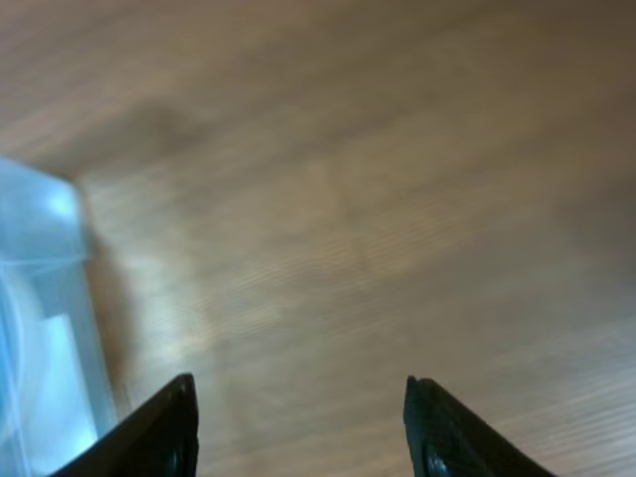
Input: what is distance between point (184, 121) and point (501, 379)
I need it in millimetres.
Output: 301 millimetres
Input: Is point (437, 157) nearer than 200 millimetres to the camera or not? Reply YES or NO.
Output: NO
Input: Point (501, 379) is less than 200 millimetres from camera, true? Reply YES or NO.
Output: NO
Input: How much distance separates the camera from point (184, 121)? I need it in millimetres.
Output: 342 millimetres
Input: Is it more than 100 millimetres from the camera to point (68, 228)? Reply YES or NO.
Output: YES
Input: What's the distance to point (232, 343) from the camera position? I need it in millimetres.
Output: 323 millimetres
Input: At what distance from the camera does point (168, 247) appear? I need it in millimetres.
Output: 338 millimetres
